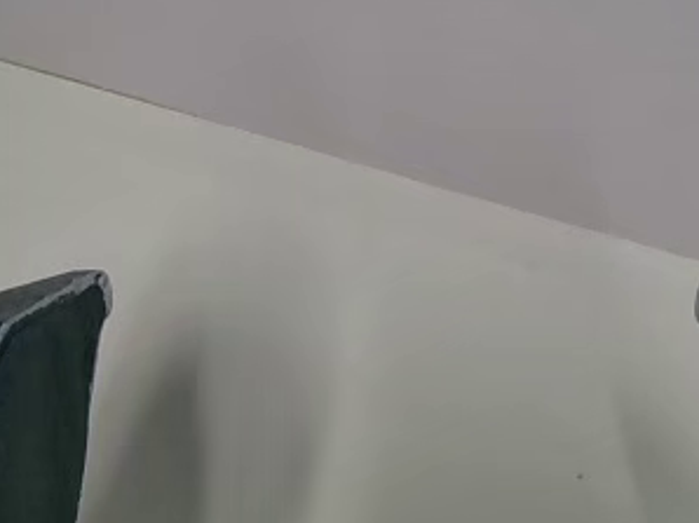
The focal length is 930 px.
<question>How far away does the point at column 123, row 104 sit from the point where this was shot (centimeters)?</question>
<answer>About 16 cm</answer>
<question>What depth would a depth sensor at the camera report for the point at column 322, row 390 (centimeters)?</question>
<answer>About 13 cm</answer>
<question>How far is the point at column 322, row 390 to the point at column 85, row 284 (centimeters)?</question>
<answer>About 5 cm</answer>
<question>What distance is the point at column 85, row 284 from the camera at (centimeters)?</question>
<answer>About 9 cm</answer>
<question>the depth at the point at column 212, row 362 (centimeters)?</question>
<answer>About 13 cm</answer>
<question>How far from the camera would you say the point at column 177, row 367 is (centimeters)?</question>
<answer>About 13 cm</answer>
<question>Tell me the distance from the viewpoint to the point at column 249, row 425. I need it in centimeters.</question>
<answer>About 13 cm</answer>
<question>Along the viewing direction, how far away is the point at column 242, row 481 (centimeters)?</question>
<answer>About 12 cm</answer>
